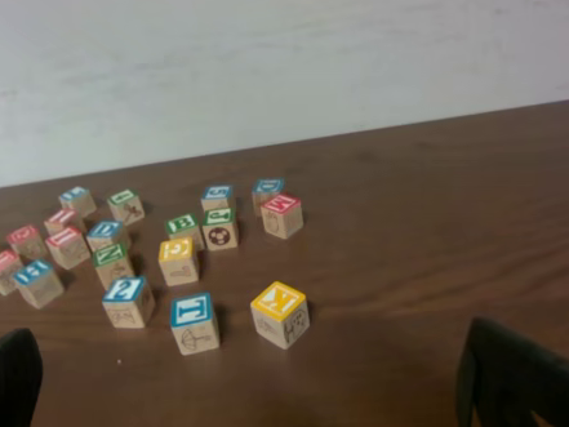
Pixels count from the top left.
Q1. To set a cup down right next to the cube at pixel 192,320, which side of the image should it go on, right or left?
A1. left

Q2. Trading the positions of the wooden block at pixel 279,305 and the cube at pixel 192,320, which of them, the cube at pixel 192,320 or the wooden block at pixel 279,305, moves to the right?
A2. the cube

